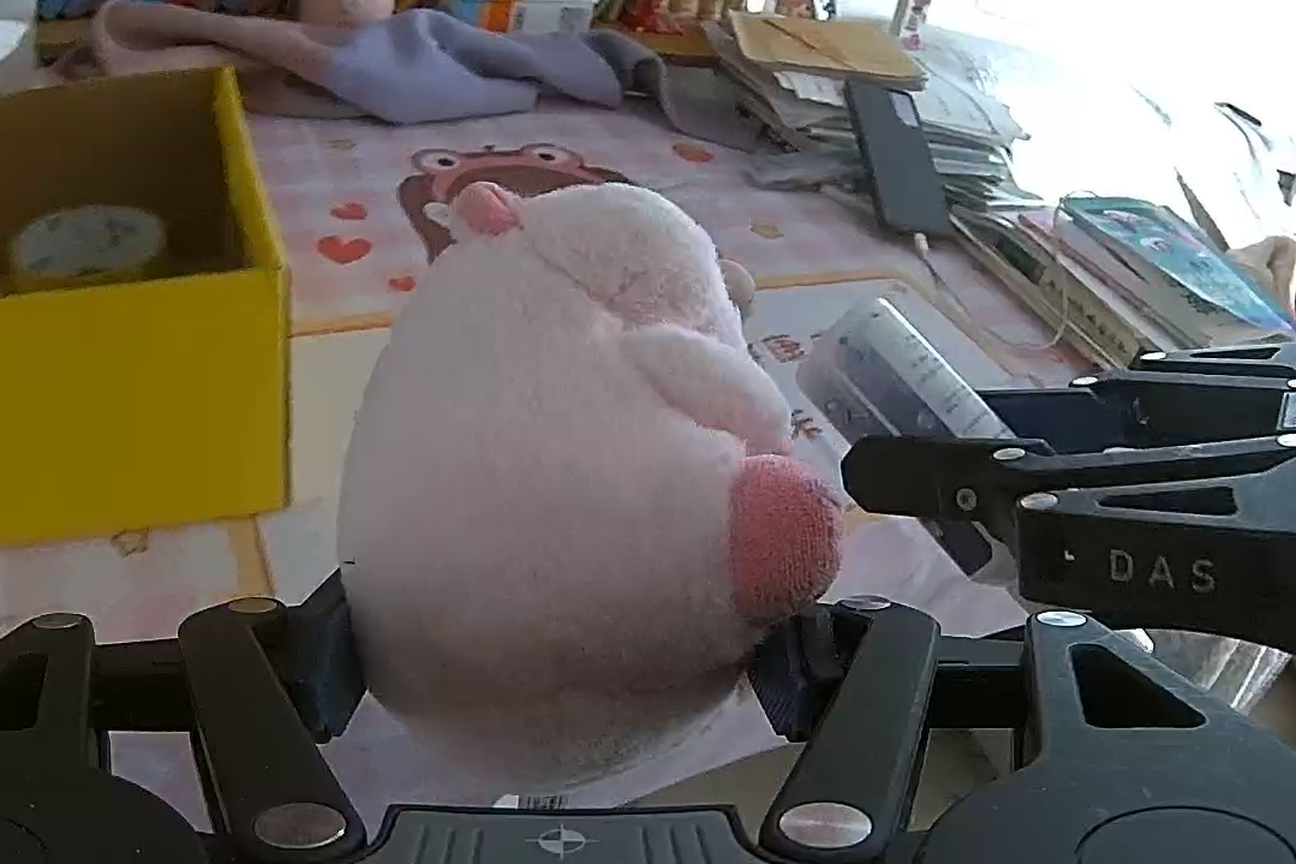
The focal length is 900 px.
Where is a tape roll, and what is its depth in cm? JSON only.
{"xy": [90, 245], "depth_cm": 41.9}
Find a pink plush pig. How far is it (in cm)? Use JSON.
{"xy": [565, 432], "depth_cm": 10.3}
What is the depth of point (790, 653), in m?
0.096
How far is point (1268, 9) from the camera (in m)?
1.633
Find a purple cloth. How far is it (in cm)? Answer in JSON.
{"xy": [433, 77], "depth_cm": 69.1}
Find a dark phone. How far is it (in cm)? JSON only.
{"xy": [895, 155], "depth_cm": 72.7}
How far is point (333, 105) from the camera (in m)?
0.680
